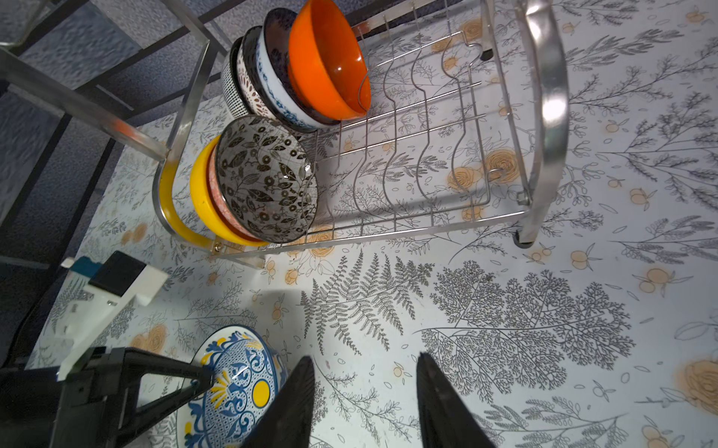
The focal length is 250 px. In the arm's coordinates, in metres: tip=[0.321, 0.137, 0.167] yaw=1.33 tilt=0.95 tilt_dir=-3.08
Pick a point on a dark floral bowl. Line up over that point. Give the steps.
Dark floral bowl: at (265, 174)
Going straight down, the gripper lands at: (429, 358)
Error right in the picture ≈ -0.156 m
Error up in the picture ≈ 0.175 m
Picture right, in the arm's axes = (cos(yaw), sin(yaw)) = (cos(1.33), sin(1.33)) = (0.238, 0.971)
Picture up, in the arm's axes = (-sin(yaw), cos(yaw)) = (-0.971, 0.238)
Move = error right × picture right + error up × picture up = -0.156 × (0.238, 0.971) + 0.175 × (-0.971, 0.238) = (-0.207, -0.110) m
New position = tip + move = (0.321, 0.137) + (-0.207, -0.110) = (0.114, 0.027) m
Distance to move = √((-0.207)² + (-0.110)²) = 0.234 m
Lined up already (within 0.02 m)? 0.234 ≥ 0.02, so no
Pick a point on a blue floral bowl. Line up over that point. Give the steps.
Blue floral bowl: at (218, 419)
Going straight down, the gripper lands at: (429, 358)
Error right in the picture ≈ -0.206 m
Error up in the picture ≈ -0.055 m
Picture right, in the arm's axes = (cos(yaw), sin(yaw)) = (cos(1.33), sin(1.33)) = (0.238, 0.971)
Picture up, in the arm's axes = (-sin(yaw), cos(yaw)) = (-0.971, 0.238)
Move = error right × picture right + error up × picture up = -0.206 × (0.238, 0.971) + (-0.055) × (-0.971, 0.238) = (0.004, -0.213) m
New position = tip + move = (0.321, 0.137) + (0.004, -0.213) = (0.325, -0.076) m
Distance to move = √(0.004² + (-0.213)²) = 0.213 m
Lined up already (within 0.02 m)? 0.213 ≥ 0.02, so no
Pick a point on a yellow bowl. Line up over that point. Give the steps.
Yellow bowl: at (205, 209)
Going straight down, the gripper lands at: (429, 358)
Error right in the picture ≈ -0.163 m
Error up in the picture ≈ 0.109 m
Picture right, in the arm's axes = (cos(yaw), sin(yaw)) = (cos(1.33), sin(1.33)) = (0.238, 0.971)
Picture up, in the arm's axes = (-sin(yaw), cos(yaw)) = (-0.971, 0.238)
Move = error right × picture right + error up × picture up = -0.163 × (0.238, 0.971) + 0.109 × (-0.971, 0.238) = (-0.145, -0.132) m
New position = tip + move = (0.321, 0.137) + (-0.145, -0.132) = (0.176, 0.005) m
Distance to move = √((-0.145)² + (-0.132)²) = 0.196 m
Lined up already (within 0.02 m)? 0.196 ≥ 0.02, so no
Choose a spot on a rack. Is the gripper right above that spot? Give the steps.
Rack: at (422, 143)
Going straight down, the gripper lands at: (429, 358)
Error right in the picture ≈ 0.014 m (measured parallel to the ground, though from here the point appears left of the landing spot)
Error up in the picture ≈ 0.220 m
Picture right, in the arm's axes = (cos(yaw), sin(yaw)) = (cos(1.33), sin(1.33)) = (0.238, 0.971)
Picture up, in the arm's axes = (-sin(yaw), cos(yaw)) = (-0.971, 0.238)
Move = error right × picture right + error up × picture up = 0.014 × (0.238, 0.971) + 0.220 × (-0.971, 0.238) = (-0.210, 0.066) m
New position = tip + move = (0.321, 0.137) + (-0.210, 0.066) = (0.111, 0.203) m
Distance to move = √((-0.210)² + 0.066²) = 0.220 m
Lined up (within 0.02 m)? 0.220 ≥ 0.02, so no
